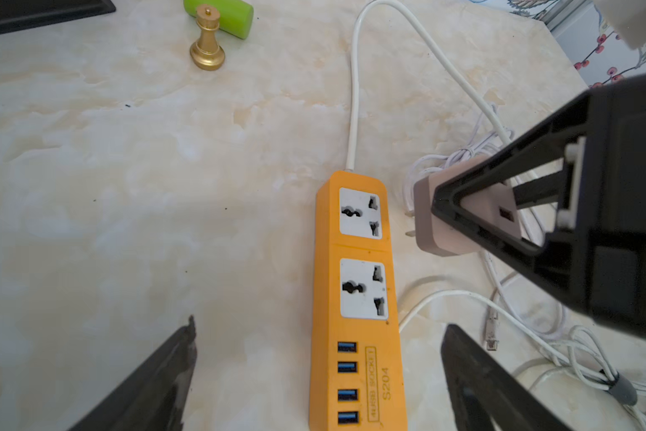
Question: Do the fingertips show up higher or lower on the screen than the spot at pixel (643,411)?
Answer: higher

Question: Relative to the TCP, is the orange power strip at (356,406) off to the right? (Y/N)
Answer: Y

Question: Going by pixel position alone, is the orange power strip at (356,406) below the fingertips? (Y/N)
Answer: Y

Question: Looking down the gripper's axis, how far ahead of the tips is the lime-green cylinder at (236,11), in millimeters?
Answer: around 234 millimeters

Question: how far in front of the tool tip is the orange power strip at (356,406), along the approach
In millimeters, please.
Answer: around 23 millimeters

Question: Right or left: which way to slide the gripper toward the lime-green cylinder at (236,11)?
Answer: left

